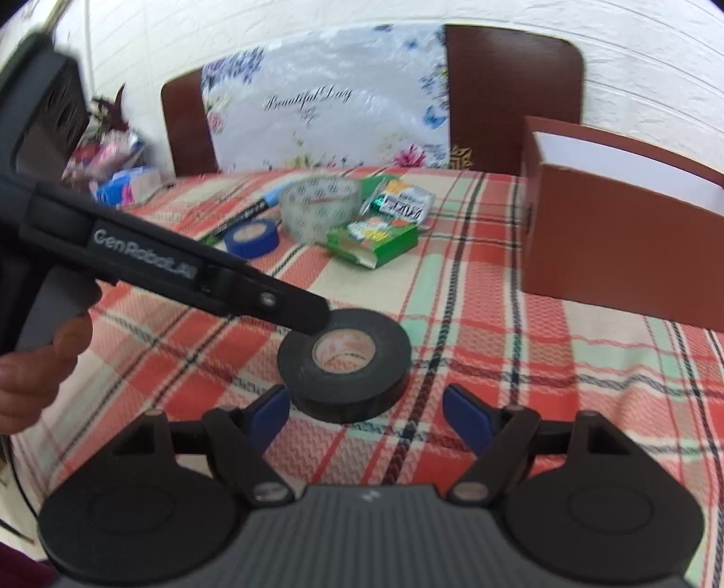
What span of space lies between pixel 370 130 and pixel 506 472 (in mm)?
526

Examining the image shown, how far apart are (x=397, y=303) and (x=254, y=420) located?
6.35 inches

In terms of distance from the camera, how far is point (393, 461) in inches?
5.90

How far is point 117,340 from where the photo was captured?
0.774 ft

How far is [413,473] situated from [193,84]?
0.735 m

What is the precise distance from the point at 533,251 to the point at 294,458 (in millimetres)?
204

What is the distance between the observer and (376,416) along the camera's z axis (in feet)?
0.561

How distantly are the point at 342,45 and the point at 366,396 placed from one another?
0.509m

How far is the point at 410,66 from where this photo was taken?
41.4 centimetres

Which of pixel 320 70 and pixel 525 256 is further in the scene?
pixel 320 70

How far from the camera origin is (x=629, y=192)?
6.15 inches

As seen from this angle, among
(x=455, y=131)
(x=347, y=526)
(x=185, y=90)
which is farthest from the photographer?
(x=185, y=90)

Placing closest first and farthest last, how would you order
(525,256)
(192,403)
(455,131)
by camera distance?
(192,403)
(525,256)
(455,131)

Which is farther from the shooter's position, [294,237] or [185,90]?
[185,90]

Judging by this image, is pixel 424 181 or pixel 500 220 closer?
pixel 500 220

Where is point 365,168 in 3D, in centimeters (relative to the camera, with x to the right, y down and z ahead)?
(0.5, -19.5, 50.1)

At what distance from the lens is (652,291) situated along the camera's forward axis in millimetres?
191

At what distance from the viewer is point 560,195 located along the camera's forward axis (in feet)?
0.599

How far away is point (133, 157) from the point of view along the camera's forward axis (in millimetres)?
648

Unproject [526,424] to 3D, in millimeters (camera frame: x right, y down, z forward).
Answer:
(45, 35, 80)

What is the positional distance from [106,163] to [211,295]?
0.773 m

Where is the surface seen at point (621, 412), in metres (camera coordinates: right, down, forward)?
(0.149, 0.066, 0.144)

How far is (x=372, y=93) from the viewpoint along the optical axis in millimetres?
456
